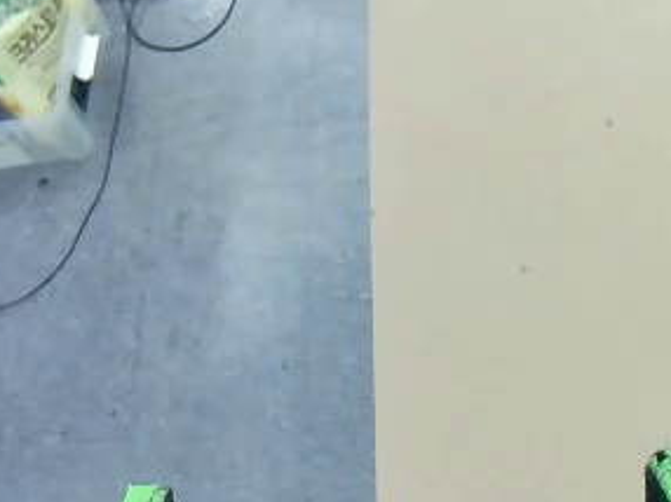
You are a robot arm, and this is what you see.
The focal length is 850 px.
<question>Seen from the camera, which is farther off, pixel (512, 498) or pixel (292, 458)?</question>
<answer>pixel (292, 458)</answer>
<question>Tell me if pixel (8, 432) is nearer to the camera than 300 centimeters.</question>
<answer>Yes</answer>
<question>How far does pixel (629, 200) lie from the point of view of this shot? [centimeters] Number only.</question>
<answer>41.2</answer>
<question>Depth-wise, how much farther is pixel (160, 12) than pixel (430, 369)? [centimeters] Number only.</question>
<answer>136.7</answer>
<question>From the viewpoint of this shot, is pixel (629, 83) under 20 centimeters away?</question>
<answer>No</answer>
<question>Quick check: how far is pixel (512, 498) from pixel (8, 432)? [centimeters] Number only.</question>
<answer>131.4</answer>
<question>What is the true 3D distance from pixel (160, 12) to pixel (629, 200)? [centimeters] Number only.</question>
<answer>153.7</answer>
